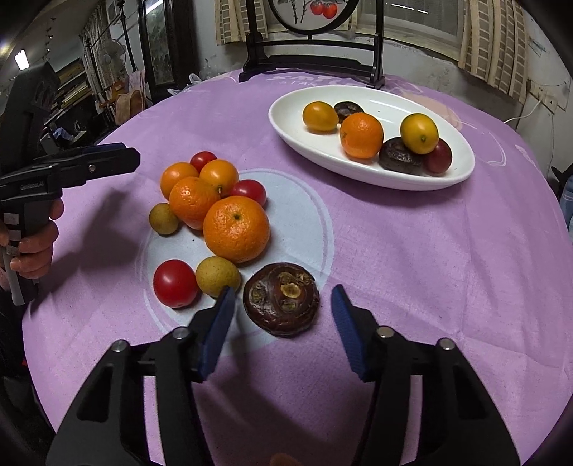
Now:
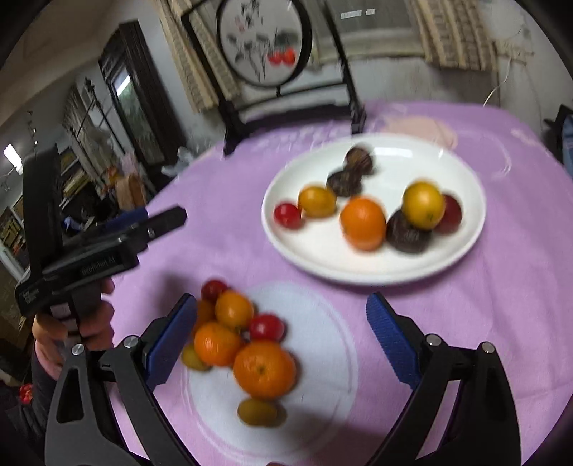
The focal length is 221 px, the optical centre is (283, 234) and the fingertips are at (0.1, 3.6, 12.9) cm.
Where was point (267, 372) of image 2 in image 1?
[243, 219]
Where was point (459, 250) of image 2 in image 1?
[443, 184]
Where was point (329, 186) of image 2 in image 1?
[335, 110]
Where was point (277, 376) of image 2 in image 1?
[251, 227]
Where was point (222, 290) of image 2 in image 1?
[211, 159]
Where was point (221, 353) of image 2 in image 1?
[197, 202]
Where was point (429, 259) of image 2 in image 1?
[415, 180]
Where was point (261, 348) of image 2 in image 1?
[241, 198]
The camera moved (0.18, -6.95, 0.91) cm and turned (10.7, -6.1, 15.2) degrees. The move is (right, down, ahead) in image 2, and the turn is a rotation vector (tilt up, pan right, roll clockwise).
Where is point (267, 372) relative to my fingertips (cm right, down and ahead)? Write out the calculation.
In image 1: (243, 219)
Lens distortion: too large to triangulate
Depth by eye ≈ 12.5 cm
Right of the camera ≈ -1.0 cm
Down from the camera ≈ 9.1 cm
From the fingertips = (right, down, depth) - fingertips = (-1.0, 9.1, 12.5) - (0.1, 3.6, 12.9) = (-1.1, 5.5, -0.4) cm
Is that point where the fingertips would close? no
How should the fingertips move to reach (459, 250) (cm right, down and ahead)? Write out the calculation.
In image 1: (443, 184)
Lens distortion: too large to triangulate
Depth by eye ≈ 13.0 cm
Right of the camera ≈ 13.5 cm
Down from the camera ≈ 1.3 cm
From the fingertips = (right, down, depth) - fingertips = (13.5, 1.3, 13.0) - (0.1, 3.6, 12.9) = (13.4, -2.3, 0.1) cm
Is that point where the fingertips would close? no
